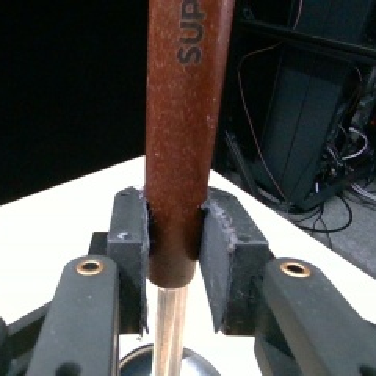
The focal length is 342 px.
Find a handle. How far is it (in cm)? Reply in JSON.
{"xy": [187, 116], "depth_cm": 7.9}
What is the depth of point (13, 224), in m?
0.540
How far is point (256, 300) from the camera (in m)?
0.075
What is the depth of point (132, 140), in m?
1.341
